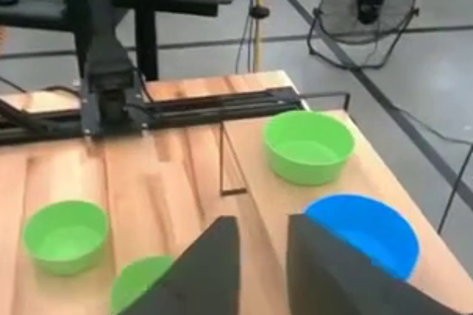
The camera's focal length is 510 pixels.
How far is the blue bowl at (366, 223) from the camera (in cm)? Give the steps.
Actual size: about 10.9 cm
Edge pixels: (329, 197), (416, 260)
Apparent size = sqrt((416 - 329)^2 + (260 - 197)^2) = 107 px
Depth = focal length * actual size / apparent size = 510 * 10.9 / 107 = 52.0 cm
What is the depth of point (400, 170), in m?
2.193
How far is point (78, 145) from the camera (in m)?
0.935
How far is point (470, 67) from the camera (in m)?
2.962
